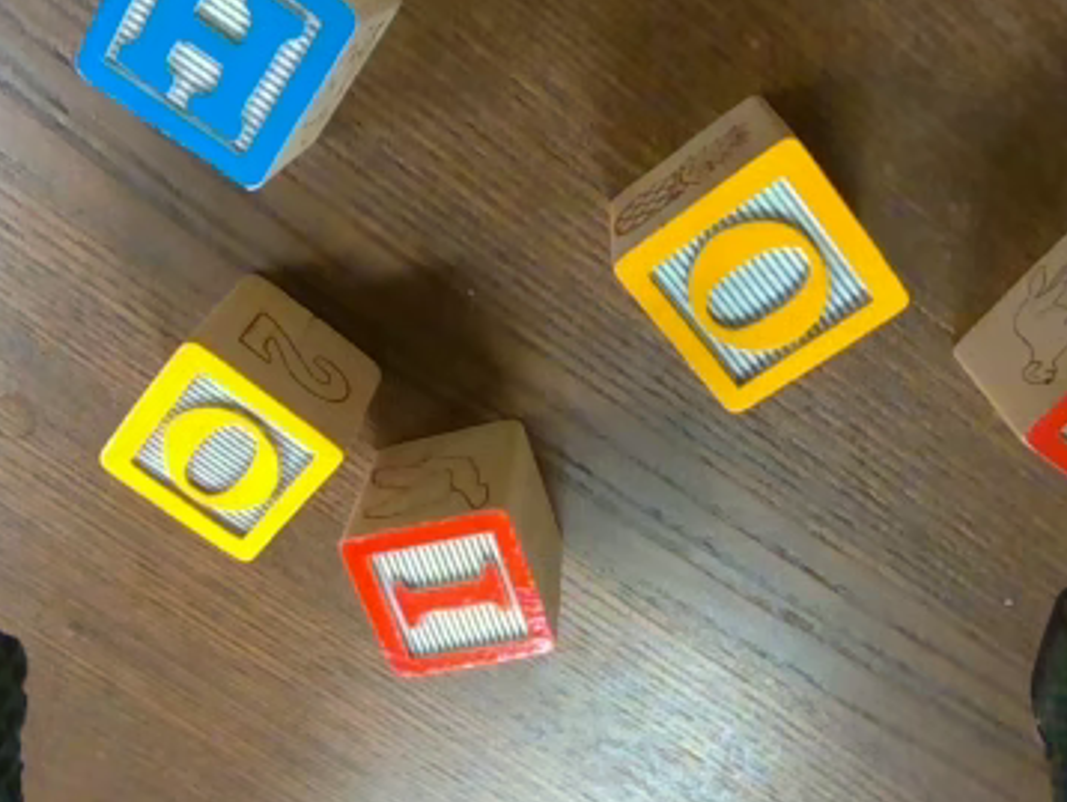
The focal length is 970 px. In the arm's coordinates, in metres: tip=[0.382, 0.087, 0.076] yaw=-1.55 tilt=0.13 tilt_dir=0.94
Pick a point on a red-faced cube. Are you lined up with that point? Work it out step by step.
Red-faced cube: at (454, 544)
Where the gripper would land: (543, 344)
Offset right in the picture: about -0.011 m
Offset up in the picture: about -0.023 m
Picture right, in the arm's axes = (cos(yaw), sin(yaw)) = (cos(-1.55), sin(-1.55)) = (0.021, -1.000)
Picture up, in the arm's axes = (-sin(yaw), cos(yaw)) = (1.000, 0.021)
Move = offset right * picture right + offset up * picture up = -0.011 * (0.021, -1.000) + (-0.023) * (1.000, 0.021) = (-0.023, 0.011) m
Goal = tip + move = (0.382, 0.087) + (-0.023, 0.011) = (0.359, 0.098) m
Distance to move = sqrt((-0.023)^2 + 0.011^2) = 0.025 m
Lined up (within 0.02 m)? 0.025 >= 0.02, so no
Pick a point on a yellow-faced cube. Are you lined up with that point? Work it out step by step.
Yellow-faced cube: at (752, 269)
Where the gripper would land: (543, 344)
Offset right in the picture: about 0.030 m
Offset up in the picture: about 0.025 m
Picture right, in the arm's axes = (cos(yaw), sin(yaw)) = (cos(-1.55), sin(-1.55)) = (0.021, -1.000)
Picture up, in the arm's axes = (-sin(yaw), cos(yaw)) = (1.000, 0.021)
Move = offset right * picture right + offset up * picture up = 0.030 * (0.021, -1.000) + 0.025 * (1.000, 0.021) = (0.026, -0.029) m
Goal = tip + move = (0.382, 0.087) + (0.026, -0.029) = (0.408, 0.058) m
Distance to move = sqrt(0.026^2 + (-0.029)^2) = 0.039 m
Lined up (within 0.02 m)? 0.039 >= 0.02, so no
